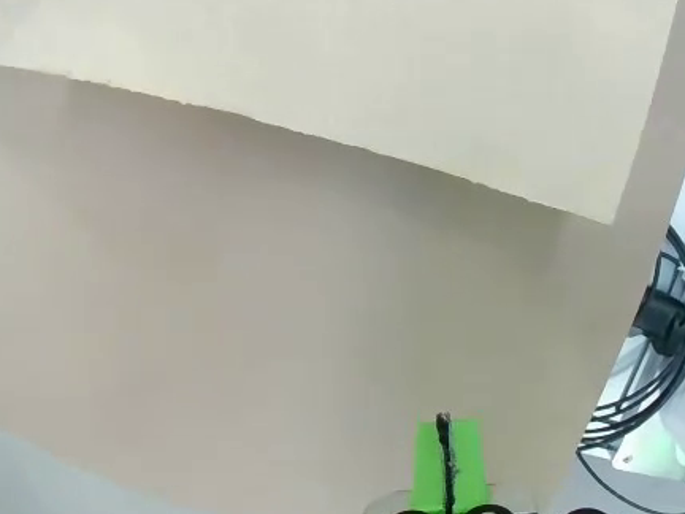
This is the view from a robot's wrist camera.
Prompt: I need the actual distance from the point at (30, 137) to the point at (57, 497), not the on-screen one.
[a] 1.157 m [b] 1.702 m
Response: [b] 1.702 m

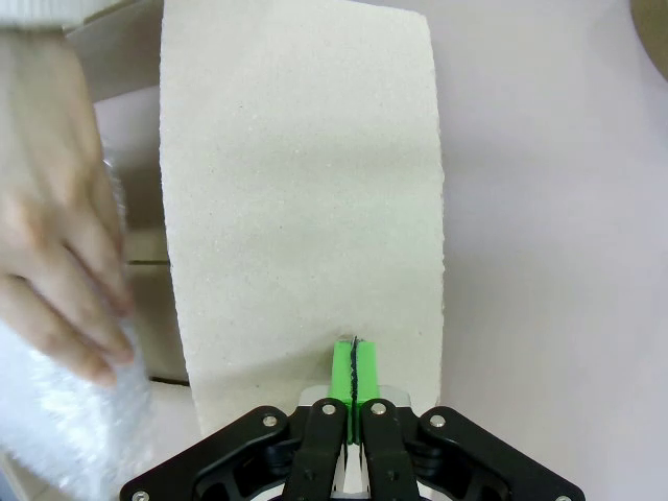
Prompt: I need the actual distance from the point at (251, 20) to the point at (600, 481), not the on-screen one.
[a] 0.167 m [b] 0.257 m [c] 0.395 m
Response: [c] 0.395 m

